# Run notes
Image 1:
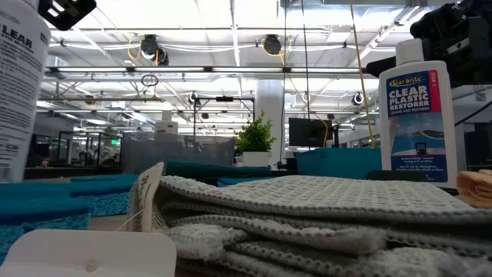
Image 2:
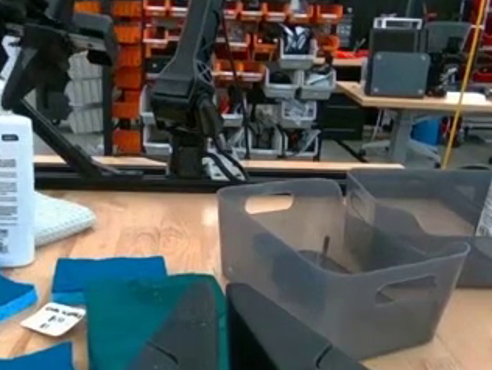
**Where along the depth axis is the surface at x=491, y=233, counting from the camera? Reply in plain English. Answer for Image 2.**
By my estimate, the surface at x=491, y=233 is 0.536 metres from the camera.

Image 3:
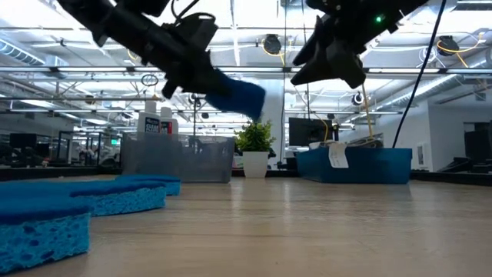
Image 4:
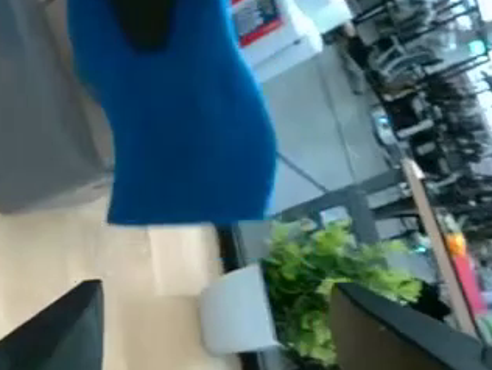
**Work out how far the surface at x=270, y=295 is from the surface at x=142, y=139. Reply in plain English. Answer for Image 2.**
The surface at x=270, y=295 and the surface at x=142, y=139 are 2.300 metres apart.

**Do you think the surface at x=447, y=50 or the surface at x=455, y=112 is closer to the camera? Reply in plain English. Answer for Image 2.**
Between the surface at x=447, y=50 and the surface at x=455, y=112, the one closer to the camera is the surface at x=455, y=112.

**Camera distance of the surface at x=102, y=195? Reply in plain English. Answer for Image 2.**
The surface at x=102, y=195 sits 0.679 metres from the camera.

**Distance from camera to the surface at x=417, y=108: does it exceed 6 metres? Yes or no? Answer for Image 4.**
No

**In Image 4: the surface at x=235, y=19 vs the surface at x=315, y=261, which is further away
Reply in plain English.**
Of the surface at x=235, y=19 and the surface at x=315, y=261, the one with the larger depth is the surface at x=235, y=19.

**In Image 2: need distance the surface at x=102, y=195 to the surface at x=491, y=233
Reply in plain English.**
The distance separating the surface at x=102, y=195 and the surface at x=491, y=233 is roughly 0.467 metres.

